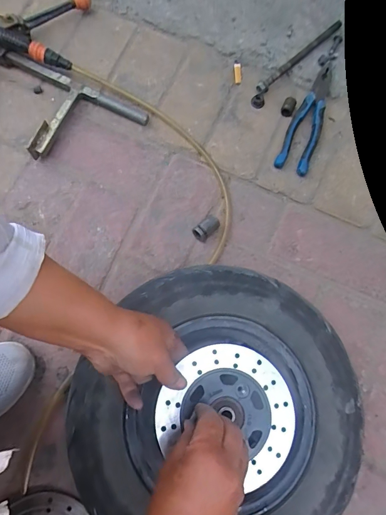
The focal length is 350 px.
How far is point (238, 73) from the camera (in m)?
0.61
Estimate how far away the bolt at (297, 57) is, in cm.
60.3
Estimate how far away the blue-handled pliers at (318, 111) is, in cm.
57.1
